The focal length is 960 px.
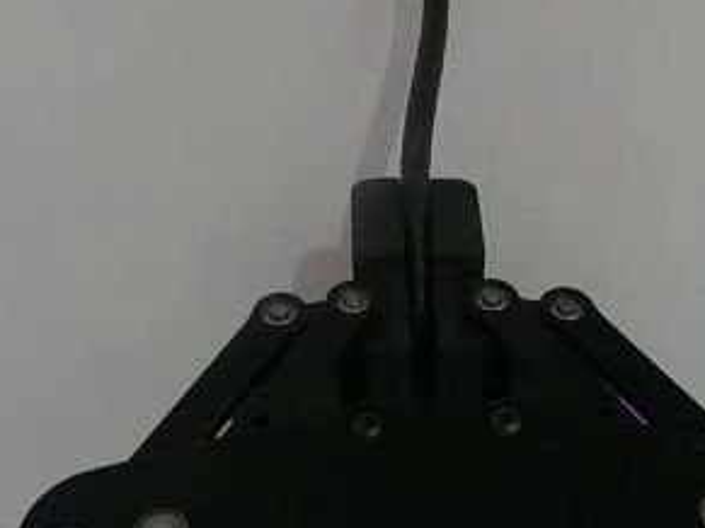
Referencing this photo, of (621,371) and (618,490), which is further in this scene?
(621,371)

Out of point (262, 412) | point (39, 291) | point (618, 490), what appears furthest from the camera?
point (39, 291)

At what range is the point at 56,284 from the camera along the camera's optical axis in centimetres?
17.6

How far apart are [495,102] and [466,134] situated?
0.034ft

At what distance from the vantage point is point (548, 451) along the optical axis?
109 mm

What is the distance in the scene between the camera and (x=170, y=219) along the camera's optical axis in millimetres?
182

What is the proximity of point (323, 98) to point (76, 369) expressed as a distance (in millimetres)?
72

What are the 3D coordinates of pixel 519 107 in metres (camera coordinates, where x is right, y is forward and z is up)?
(0.034, 0.193, 0.032)

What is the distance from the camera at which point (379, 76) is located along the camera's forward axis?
0.650 feet

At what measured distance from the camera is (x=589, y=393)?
0.14 metres

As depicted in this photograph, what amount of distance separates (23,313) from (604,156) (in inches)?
4.49

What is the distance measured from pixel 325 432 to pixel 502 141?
0.310 ft

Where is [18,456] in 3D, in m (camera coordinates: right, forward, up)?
(-0.055, 0.162, -0.031)

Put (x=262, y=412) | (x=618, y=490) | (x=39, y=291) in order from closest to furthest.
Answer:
1. (x=618, y=490)
2. (x=262, y=412)
3. (x=39, y=291)

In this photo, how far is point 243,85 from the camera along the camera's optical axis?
197 millimetres

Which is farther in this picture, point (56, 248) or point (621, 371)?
point (56, 248)

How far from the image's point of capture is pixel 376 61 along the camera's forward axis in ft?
0.66

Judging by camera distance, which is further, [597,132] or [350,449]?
[597,132]

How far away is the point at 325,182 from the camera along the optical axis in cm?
18.7

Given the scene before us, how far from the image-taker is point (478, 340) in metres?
0.15

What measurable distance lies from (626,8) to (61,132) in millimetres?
123

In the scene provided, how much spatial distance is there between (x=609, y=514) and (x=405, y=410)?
0.03m

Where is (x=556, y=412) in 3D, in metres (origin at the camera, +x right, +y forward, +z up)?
(0.024, 0.114, -0.017)
